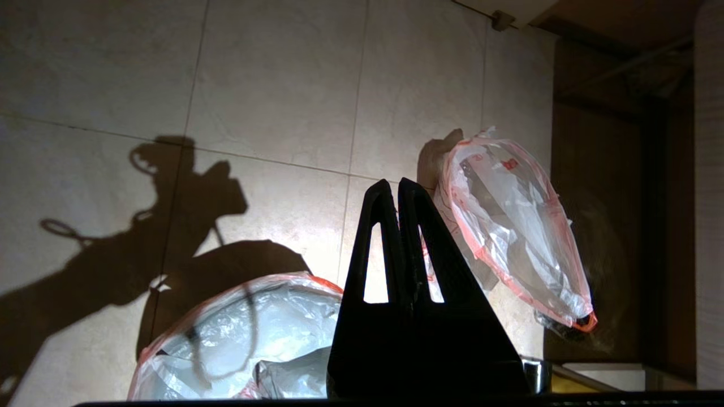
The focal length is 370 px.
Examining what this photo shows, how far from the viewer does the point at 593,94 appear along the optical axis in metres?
1.010

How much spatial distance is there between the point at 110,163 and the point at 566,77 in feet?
3.549

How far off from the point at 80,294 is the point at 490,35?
1.021 m

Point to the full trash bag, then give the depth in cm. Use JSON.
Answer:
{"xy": [515, 226], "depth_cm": 61.7}

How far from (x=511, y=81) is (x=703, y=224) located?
53.1cm

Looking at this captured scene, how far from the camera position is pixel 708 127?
1.825 feet

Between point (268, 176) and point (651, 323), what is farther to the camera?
point (651, 323)

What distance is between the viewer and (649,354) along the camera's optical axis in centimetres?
93.6

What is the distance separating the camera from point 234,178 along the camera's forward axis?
0.674m

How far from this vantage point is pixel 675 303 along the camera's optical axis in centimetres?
92.3

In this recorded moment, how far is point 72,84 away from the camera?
609 mm

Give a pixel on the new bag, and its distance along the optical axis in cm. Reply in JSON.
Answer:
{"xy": [226, 339], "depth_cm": 40.2}

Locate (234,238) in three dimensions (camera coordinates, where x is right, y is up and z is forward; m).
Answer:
(-0.226, -0.058, 0.662)

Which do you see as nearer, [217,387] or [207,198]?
[217,387]

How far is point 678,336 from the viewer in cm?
90.5

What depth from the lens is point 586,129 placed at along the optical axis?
98.2 cm

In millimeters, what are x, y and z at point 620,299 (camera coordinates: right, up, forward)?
(592, -214, 824)

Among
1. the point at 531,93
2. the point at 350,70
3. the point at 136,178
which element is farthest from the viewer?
the point at 531,93

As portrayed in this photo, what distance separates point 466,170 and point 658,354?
0.752 metres
